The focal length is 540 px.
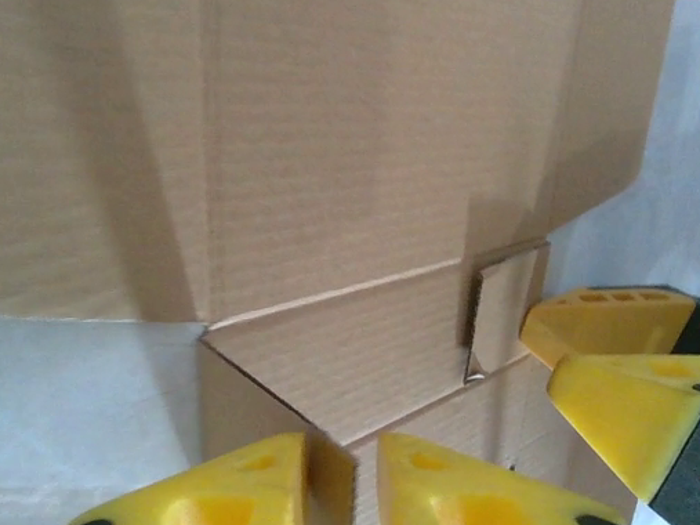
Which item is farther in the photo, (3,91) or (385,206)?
(385,206)

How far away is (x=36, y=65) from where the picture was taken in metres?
0.09

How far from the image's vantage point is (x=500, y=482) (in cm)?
7.2

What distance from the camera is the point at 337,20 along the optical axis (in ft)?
0.40

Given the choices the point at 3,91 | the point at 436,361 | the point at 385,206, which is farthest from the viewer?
the point at 436,361

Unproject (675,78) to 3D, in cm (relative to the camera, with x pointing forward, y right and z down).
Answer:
(25.5, 15.3, -8.7)

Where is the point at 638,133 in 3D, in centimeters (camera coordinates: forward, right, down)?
(24.4, 13.0, -5.8)

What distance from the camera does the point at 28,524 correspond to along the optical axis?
106 mm

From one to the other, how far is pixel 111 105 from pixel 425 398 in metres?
0.14

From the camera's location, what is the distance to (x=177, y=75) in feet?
0.34

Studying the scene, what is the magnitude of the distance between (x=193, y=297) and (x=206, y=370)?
0.71 inches

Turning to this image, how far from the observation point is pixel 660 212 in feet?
0.95

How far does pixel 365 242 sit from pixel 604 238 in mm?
152

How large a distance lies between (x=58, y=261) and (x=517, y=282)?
15.8 cm

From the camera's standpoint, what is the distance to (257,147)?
4.63 inches

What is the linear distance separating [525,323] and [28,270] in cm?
17.4

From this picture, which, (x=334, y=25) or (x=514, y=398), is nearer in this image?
(x=334, y=25)

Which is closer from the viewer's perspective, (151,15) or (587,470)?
(151,15)

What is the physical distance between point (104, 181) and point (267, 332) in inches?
2.10

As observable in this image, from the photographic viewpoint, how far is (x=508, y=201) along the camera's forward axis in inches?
7.42

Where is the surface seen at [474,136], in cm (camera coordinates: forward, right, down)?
(16.7, 3.8, -3.9)

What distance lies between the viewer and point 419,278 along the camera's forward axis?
167mm

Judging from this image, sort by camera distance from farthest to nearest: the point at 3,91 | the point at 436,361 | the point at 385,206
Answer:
the point at 436,361, the point at 385,206, the point at 3,91
